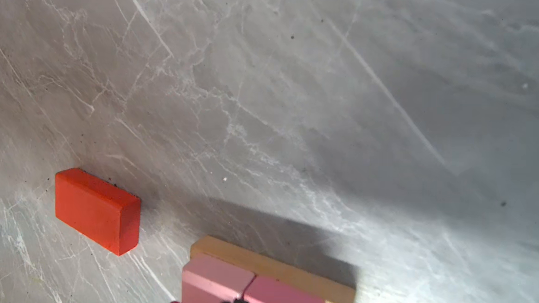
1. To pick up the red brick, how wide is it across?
approx. 3.3 cm
